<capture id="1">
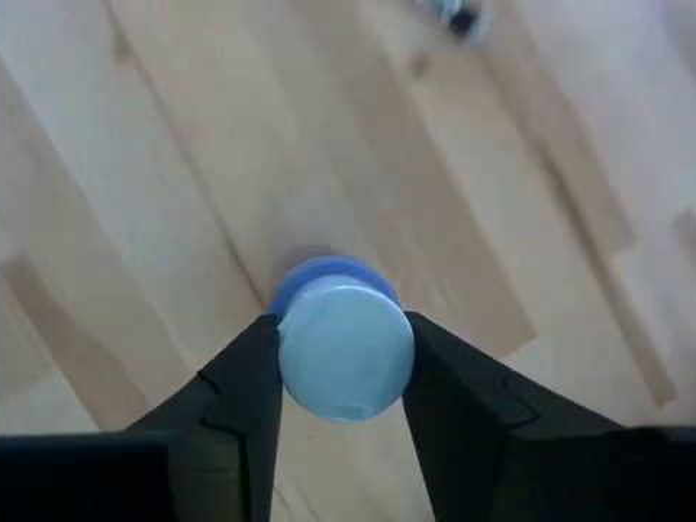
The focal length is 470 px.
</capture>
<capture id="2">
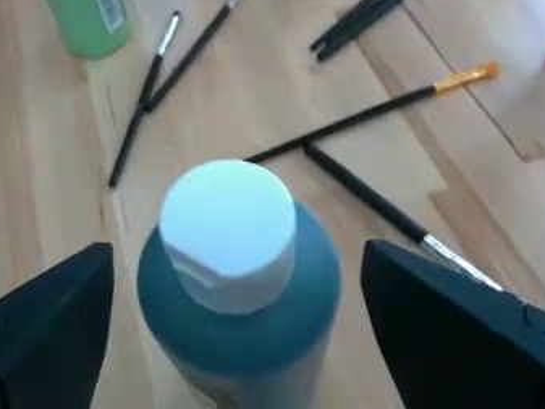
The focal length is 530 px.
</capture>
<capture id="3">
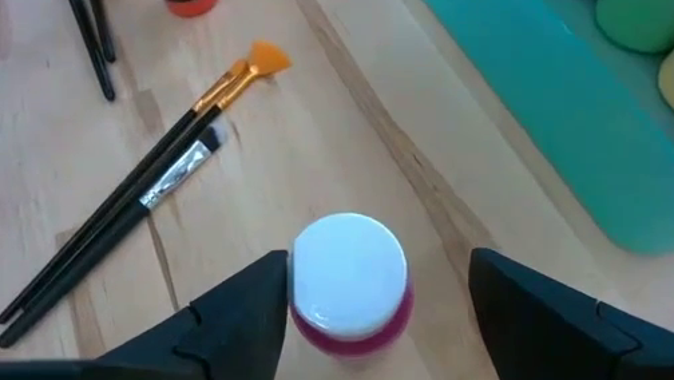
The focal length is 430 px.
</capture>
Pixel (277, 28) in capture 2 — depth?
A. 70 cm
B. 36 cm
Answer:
B. 36 cm
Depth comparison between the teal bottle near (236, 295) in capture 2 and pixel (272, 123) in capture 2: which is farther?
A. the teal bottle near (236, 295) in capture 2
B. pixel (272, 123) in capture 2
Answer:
B. pixel (272, 123) in capture 2
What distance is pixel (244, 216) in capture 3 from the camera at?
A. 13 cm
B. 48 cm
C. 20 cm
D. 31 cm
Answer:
C. 20 cm
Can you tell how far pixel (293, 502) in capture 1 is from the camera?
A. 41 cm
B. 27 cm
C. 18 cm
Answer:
C. 18 cm
